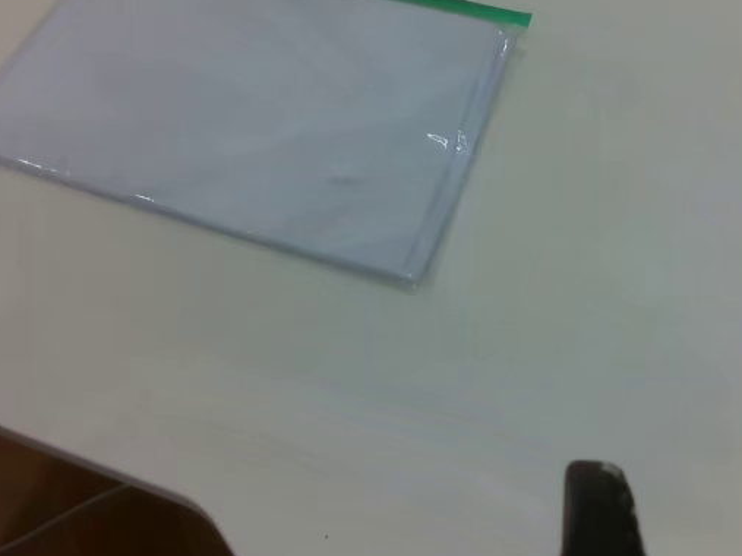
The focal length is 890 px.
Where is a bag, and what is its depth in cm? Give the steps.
Position in the image: (267, 125)
Edge pixels: (42, 23), (475, 153)
Size in the image = √((475 − 42)² + (153 − 23)²) = 452 px
Physical size ≈ 31.0 cm
Distance from the camera = focal length × physical size / size in the image = 890 × 31.0 / 452 = 61.0 cm
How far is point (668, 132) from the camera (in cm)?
60.7
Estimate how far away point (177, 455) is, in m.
0.468
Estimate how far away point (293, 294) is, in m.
0.522
